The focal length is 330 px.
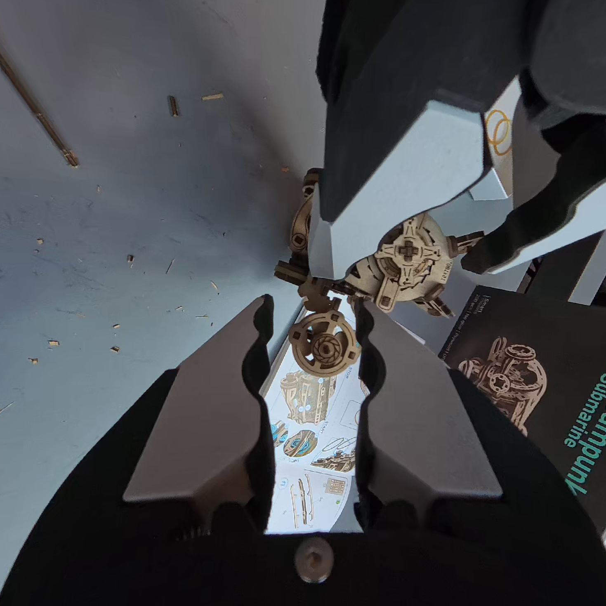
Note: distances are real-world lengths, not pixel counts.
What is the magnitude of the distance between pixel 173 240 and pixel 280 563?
0.636ft

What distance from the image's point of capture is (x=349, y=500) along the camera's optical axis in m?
0.327

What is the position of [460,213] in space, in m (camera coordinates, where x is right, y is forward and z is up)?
(0.149, 0.308, 0.081)

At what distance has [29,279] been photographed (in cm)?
18.4

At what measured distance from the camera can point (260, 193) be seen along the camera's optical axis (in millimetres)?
227

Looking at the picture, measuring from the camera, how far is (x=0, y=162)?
0.171m

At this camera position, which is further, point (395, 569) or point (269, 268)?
point (269, 268)

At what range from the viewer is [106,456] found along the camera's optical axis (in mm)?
70

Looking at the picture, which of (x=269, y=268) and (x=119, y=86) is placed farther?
(x=269, y=268)

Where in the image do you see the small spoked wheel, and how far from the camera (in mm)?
(324, 344), 148 mm

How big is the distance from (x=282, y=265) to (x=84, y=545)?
133mm

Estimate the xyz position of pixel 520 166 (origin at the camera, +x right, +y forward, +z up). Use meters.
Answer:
(0.215, 0.325, 0.130)

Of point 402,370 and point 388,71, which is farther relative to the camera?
point 402,370

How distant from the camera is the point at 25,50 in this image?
6.61 inches

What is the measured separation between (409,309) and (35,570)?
29.5cm

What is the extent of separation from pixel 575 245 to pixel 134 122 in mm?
483

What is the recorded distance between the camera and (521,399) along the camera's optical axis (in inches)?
9.91

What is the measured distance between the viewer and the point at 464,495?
5.8 cm
